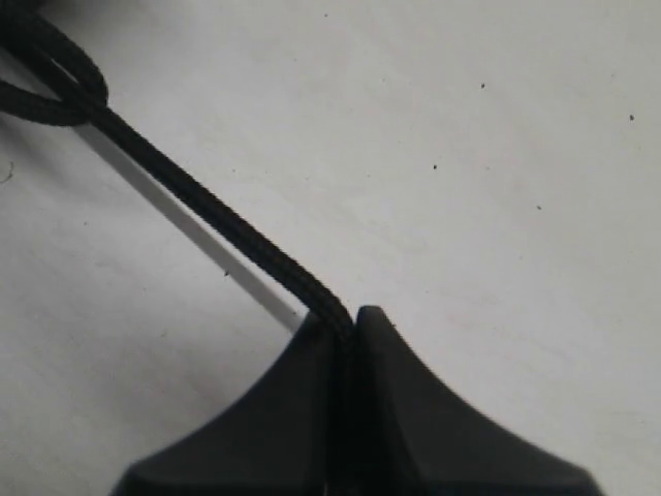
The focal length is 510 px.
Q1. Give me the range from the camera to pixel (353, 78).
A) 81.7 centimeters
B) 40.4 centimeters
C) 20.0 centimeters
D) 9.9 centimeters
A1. C) 20.0 centimeters

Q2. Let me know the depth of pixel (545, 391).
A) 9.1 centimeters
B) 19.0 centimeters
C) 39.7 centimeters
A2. B) 19.0 centimeters

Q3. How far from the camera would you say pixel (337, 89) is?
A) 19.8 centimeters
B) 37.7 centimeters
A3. A) 19.8 centimeters

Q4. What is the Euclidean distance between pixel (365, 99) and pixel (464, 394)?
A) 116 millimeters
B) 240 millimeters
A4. A) 116 millimeters

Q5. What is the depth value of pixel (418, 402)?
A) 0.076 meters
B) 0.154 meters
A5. A) 0.076 meters

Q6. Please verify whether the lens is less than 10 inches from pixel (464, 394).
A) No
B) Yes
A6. B) Yes

